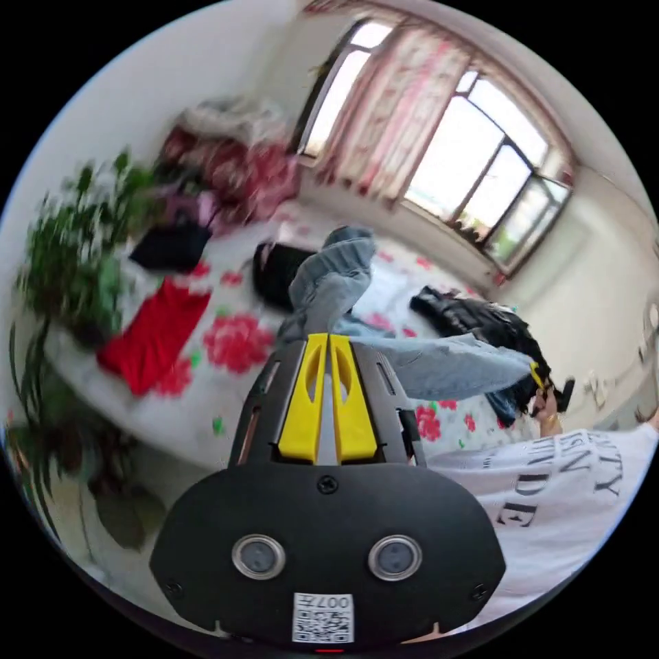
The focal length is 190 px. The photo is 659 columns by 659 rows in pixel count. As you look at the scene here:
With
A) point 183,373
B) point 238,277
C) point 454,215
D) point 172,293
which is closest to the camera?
point 183,373

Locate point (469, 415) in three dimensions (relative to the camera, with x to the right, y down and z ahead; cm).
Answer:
(59.6, 35.0, 67.1)

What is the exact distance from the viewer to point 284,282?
0.621m

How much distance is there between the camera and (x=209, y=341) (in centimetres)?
47.4

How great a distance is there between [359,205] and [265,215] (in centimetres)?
97.4

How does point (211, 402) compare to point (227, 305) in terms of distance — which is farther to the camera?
point (227, 305)

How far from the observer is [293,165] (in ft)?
3.939

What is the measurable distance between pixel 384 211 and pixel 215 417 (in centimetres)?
197.9

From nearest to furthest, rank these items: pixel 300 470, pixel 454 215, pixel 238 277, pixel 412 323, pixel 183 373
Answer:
pixel 300 470, pixel 183 373, pixel 238 277, pixel 412 323, pixel 454 215

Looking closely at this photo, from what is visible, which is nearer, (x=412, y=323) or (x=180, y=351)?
(x=180, y=351)

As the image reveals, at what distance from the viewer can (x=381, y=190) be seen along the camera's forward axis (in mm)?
1495

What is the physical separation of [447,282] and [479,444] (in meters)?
1.482

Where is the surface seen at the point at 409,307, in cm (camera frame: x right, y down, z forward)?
(42.1, -15.2, 100.8)

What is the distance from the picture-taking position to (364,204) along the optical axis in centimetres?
156.1

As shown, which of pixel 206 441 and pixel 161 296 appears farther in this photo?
pixel 161 296

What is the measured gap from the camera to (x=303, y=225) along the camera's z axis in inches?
47.05

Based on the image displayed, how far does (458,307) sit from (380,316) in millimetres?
623

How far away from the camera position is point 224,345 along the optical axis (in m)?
0.485

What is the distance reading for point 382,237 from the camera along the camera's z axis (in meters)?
1.611

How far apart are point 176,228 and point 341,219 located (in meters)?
1.320

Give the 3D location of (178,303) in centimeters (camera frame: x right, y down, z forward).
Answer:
(-46.3, -9.3, 47.0)

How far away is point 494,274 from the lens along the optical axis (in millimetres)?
1870

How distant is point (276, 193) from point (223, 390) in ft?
4.487
